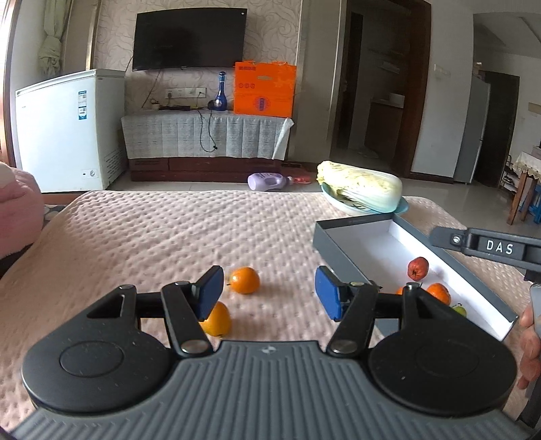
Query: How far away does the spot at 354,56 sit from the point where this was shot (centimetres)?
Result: Depth: 284.2 centimetres.
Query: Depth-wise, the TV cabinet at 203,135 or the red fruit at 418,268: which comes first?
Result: It looks like the red fruit is nearer.
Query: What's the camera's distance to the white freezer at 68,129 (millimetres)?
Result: Estimated at 1239 millimetres.
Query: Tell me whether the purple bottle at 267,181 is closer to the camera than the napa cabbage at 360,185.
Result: no
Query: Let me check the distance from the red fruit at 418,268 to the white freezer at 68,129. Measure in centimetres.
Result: Estimated: 194.8 centimetres.
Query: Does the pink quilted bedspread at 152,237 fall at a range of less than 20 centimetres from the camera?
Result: no
